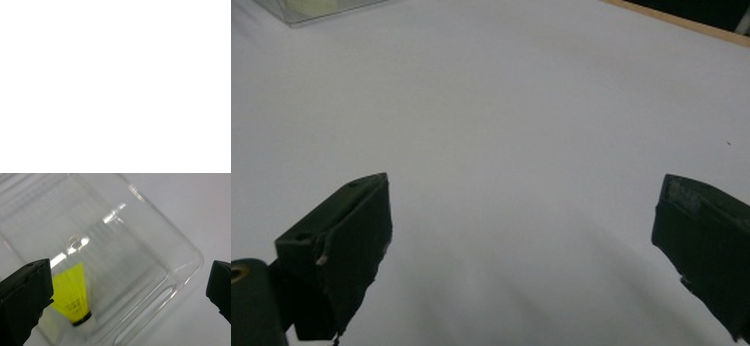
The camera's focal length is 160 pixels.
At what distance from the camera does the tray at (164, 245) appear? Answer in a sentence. Along the camera's viewing axis, the tray at (164, 245) is 231 millimeters out.
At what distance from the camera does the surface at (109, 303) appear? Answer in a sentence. Along the camera's viewing axis, the surface at (109, 303) is 211 millimeters out.
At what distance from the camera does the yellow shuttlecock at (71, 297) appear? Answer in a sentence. Along the camera's viewing axis, the yellow shuttlecock at (71, 297) is 208 millimeters out.
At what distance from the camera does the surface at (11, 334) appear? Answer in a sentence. Along the camera's viewing axis, the surface at (11, 334) is 57 millimeters out.
